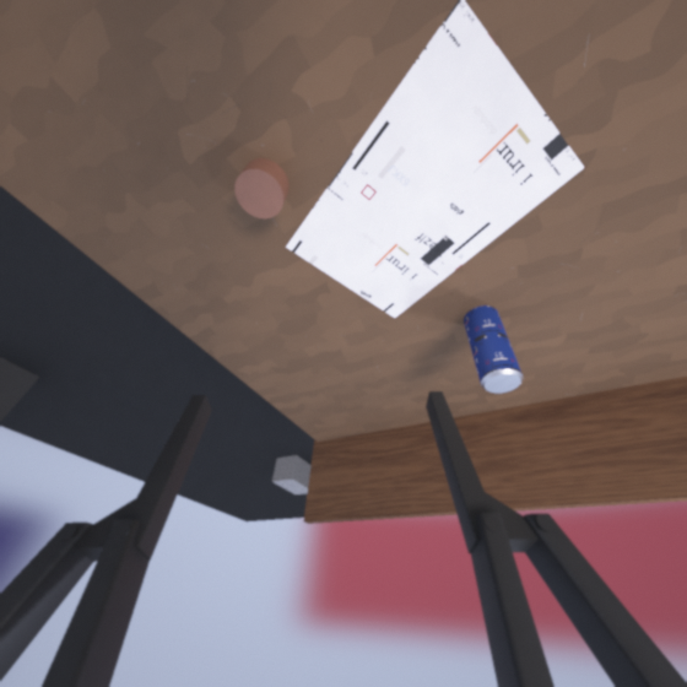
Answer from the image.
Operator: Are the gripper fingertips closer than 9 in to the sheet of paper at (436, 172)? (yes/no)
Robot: no
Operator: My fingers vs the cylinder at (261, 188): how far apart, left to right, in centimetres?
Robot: left by 7.6 cm
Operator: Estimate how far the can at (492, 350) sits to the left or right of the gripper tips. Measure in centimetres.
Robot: right by 22.0 cm
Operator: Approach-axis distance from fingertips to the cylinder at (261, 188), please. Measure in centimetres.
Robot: 29.3 cm
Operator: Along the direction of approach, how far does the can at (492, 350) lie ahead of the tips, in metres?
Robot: 0.241 m
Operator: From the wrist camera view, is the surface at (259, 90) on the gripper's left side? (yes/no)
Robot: yes
